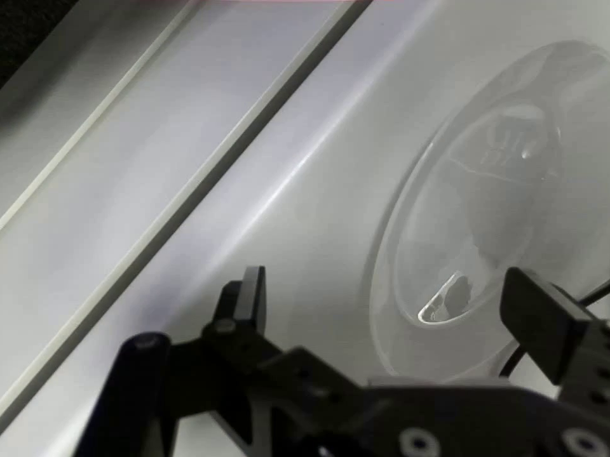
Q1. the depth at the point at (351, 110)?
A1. 6.3in

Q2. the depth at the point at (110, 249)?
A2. 8.2in

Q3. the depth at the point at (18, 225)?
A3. 12.0in

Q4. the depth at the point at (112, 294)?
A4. 7.7in

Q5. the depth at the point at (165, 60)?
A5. 12.3in

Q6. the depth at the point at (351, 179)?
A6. 6.7in

